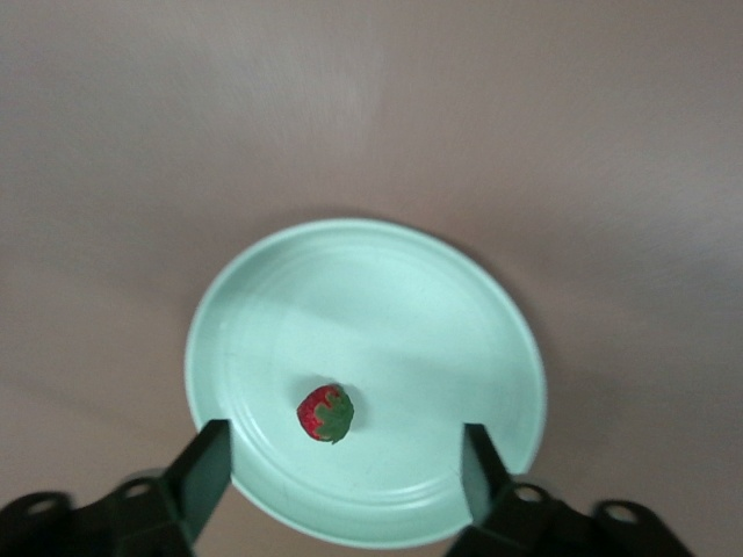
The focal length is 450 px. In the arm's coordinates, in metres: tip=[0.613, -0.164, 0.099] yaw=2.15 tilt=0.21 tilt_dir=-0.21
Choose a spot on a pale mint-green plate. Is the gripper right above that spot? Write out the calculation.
Pale mint-green plate: at (367, 306)
Where the gripper would land: (382, 351)
Offset right in the picture ~ -0.008 m
Offset up in the picture ~ 0.027 m
Picture right, in the arm's axes = (cos(yaw), sin(yaw)) = (cos(2.15), sin(2.15)) = (-0.547, 0.837)
Picture up, in the arm's axes = (-sin(yaw), cos(yaw)) = (-0.837, -0.547)
Move = offset right * picture right + offset up * picture up = -0.008 * (-0.547, 0.837) + 0.027 * (-0.837, -0.547) = (-0.018, -0.021) m
New position = tip + move = (0.613, -0.164) + (-0.018, -0.021) = (0.595, -0.185) m
Distance to move = sqrt((-0.018)**2 + (-0.021)**2) = 0.028 m
Lined up (within 0.02 m)? 0.028 >= 0.02, so no
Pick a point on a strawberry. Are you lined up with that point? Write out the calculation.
Strawberry: at (326, 411)
Where the gripper would land: (382, 351)
Offset right in the picture ~ -0.028 m
Offset up in the picture ~ -0.027 m
Picture right, in the arm's axes = (cos(yaw), sin(yaw)) = (cos(2.15), sin(2.15)) = (-0.547, 0.837)
Picture up, in the arm's axes = (-sin(yaw), cos(yaw)) = (-0.837, -0.547)
Move = offset right * picture right + offset up * picture up = -0.028 * (-0.547, 0.837) + (-0.027) * (-0.837, -0.547) = (0.038, -0.009) m
New position = tip + move = (0.613, -0.164) + (0.038, -0.009) = (0.651, -0.173) m
Distance to move = sqrt(0.038**2 + (-0.009)**2) = 0.039 m
Lined up (within 0.02 m)? 0.039 >= 0.02, so no
